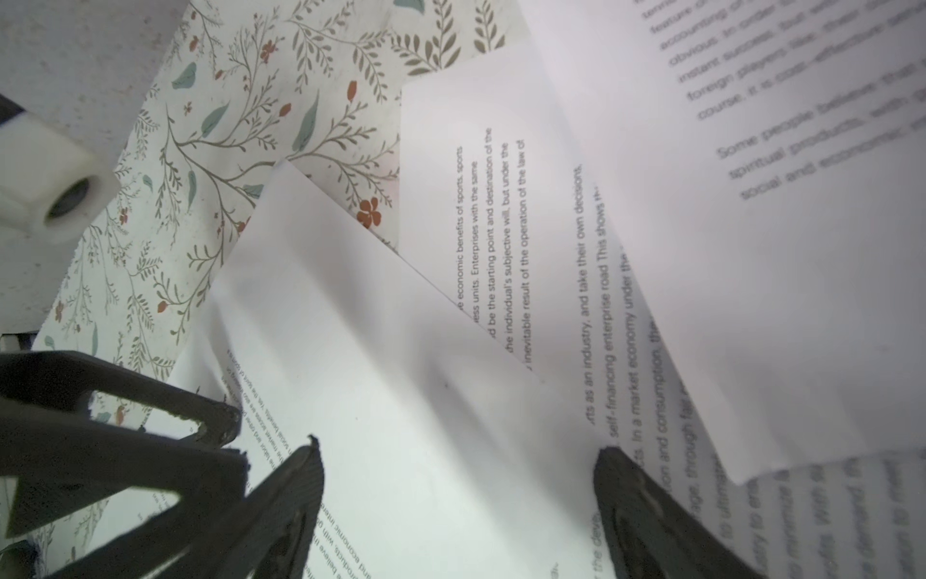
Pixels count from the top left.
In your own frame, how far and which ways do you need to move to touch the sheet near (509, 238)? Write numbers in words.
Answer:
two centimetres right, five centimetres up, five centimetres forward
